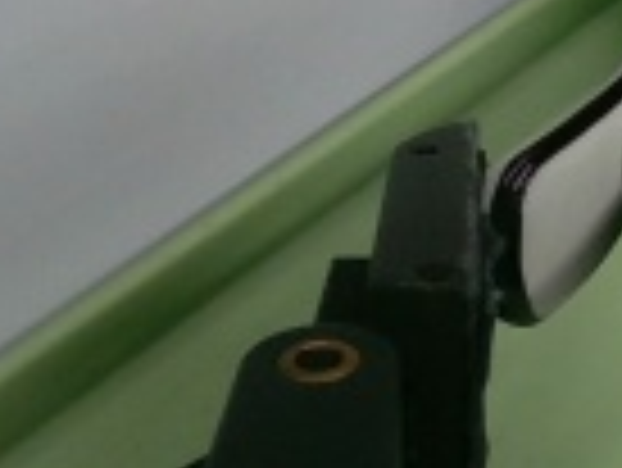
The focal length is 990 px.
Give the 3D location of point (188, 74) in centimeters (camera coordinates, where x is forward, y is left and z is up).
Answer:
(16.7, 1.9, 2.6)

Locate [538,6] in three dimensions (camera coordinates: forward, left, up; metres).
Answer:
(0.162, -0.039, 0.039)

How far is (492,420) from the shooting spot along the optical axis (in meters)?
0.141

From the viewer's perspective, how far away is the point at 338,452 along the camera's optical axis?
6.3cm

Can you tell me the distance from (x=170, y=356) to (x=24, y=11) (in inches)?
2.62

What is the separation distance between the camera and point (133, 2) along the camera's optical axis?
17.2cm

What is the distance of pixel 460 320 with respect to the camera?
0.075 metres

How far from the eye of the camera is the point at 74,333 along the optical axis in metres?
0.133

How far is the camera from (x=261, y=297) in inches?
5.75

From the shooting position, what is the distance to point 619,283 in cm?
15.2

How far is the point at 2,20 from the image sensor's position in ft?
0.553

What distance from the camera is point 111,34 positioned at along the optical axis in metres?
0.169

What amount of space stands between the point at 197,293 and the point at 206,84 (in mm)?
41

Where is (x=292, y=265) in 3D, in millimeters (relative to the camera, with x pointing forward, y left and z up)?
(148, 2, -4)

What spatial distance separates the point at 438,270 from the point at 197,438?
0.225 feet

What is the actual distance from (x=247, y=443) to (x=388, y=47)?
0.119 meters

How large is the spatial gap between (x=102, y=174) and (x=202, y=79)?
23 millimetres
